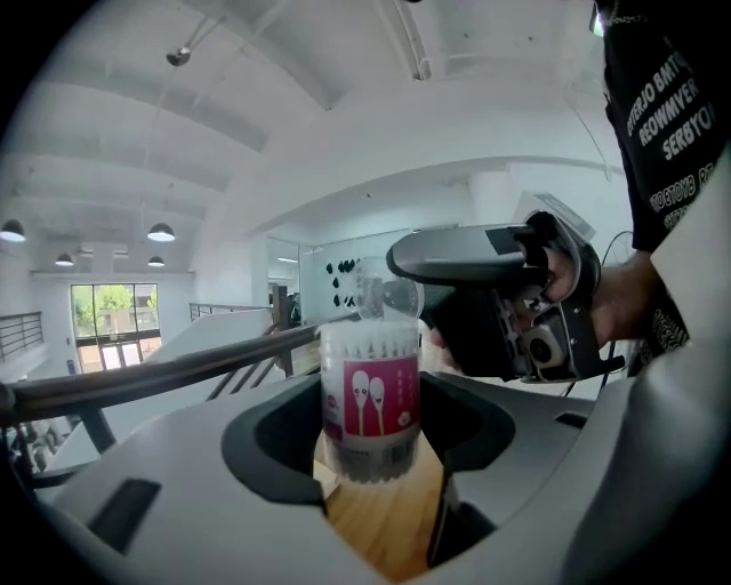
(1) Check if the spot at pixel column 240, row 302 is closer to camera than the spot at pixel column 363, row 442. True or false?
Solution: false
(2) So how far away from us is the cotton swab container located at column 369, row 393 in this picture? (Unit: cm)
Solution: 7 cm
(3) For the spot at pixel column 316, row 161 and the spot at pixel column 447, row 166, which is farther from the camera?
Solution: the spot at pixel column 316, row 161
